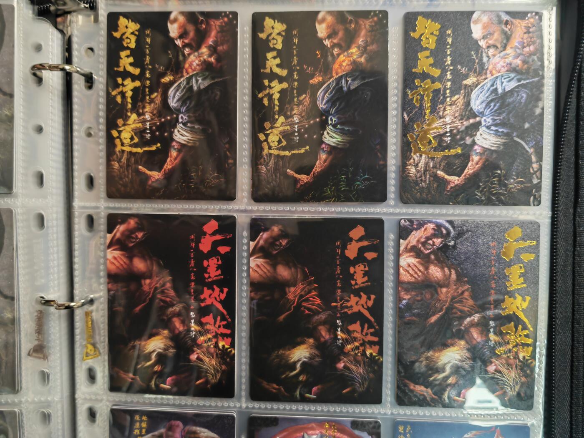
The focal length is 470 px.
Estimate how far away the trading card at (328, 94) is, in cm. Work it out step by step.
Edges: (322, 10), (322, 201)
Real size ≈ 8.9 cm
Size in the image = 201 - 10 = 191 px
Distance = focal length × real size / size in the image = 470 × 8.9 / 191 = 21.9 cm
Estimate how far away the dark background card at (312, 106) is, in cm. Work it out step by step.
Edges: (319, 10), (319, 202)
Real size ≈ 8.9 cm
Size in the image = 202 - 10 = 192 px
Distance = focal length × real size / size in the image = 470 × 8.9 / 192 = 21.8 cm
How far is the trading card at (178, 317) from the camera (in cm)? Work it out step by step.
Edges: (170, 215), (170, 395)
Real size ≈ 8.7 cm
Size in the image = 395 - 215 = 180 px
Distance = focal length × real size / size in the image = 470 × 8.7 / 180 = 22.7 cm
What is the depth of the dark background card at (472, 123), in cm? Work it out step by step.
Edges: (475, 10), (474, 204)
Real size ≈ 8.9 cm
Size in the image = √((475 - 474)² + (204 - 10)²) = 194 px
Distance = focal length × real size / size in the image = 470 × 8.9 / 194 = 21.6 cm
